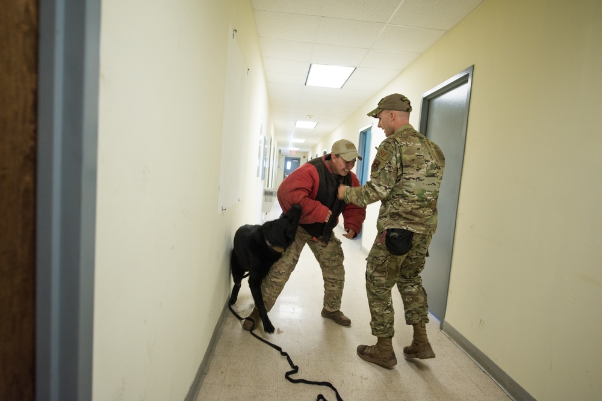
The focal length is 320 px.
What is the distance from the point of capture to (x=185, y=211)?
123 centimetres

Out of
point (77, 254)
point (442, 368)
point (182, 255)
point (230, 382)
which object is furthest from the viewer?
point (442, 368)

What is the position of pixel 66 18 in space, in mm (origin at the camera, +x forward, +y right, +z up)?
(528, -391, 304)

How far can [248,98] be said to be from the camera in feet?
9.40

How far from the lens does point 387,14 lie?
2641mm

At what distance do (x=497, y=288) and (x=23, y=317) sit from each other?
7.40ft

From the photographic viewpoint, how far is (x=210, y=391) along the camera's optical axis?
1.62m

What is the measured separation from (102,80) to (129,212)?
1.00ft

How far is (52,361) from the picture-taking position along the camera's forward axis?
0.57 m

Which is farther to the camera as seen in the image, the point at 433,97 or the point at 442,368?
the point at 433,97

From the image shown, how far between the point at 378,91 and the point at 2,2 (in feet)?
16.5

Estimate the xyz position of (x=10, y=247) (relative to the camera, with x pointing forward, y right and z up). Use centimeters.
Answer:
(51, -47, -8)

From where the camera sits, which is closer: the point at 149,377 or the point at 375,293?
the point at 149,377

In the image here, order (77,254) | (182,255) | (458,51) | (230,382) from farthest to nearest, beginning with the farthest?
1. (458,51)
2. (230,382)
3. (182,255)
4. (77,254)

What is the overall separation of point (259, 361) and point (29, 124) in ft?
5.93

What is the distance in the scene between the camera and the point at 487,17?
90.7 inches

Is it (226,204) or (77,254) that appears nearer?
(77,254)

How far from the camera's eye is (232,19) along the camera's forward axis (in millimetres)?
1859

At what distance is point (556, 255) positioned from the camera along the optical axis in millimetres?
1580

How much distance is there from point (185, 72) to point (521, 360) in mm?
2173

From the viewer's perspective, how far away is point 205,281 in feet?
5.54

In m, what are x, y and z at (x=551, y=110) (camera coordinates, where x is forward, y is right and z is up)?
(1.68, 1.33, 0.48)

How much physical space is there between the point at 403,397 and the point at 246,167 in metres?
2.28
